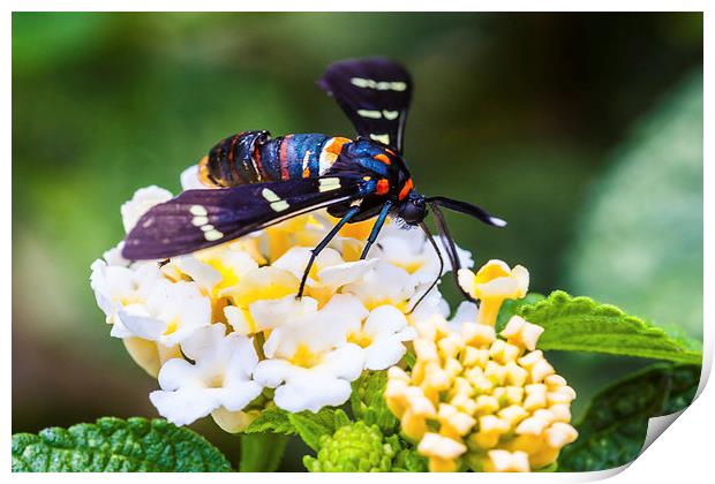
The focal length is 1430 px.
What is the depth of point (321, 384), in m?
0.111
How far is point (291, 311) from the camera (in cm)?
11.3
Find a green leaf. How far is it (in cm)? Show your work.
Location: (117, 450)
Edge pixels: (13, 447), (227, 461)
Apparent size = √((227 − 13)² + (461 − 447)²) = 214 px
True size ≈ 1.9 cm
Depth = focal length × true size / apparent size = 1430 × 1.9 / 214 = 12.7 cm
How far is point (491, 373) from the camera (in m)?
0.111
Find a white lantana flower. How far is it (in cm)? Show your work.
Location: (268, 311)
Edge pixels: (112, 322), (468, 266)
Apparent size = √((468 − 112)² + (322 − 266)²) = 360 px
True size ≈ 2.9 cm
Depth = focal length × true size / apparent size = 1430 × 2.9 / 360 = 11.5 cm
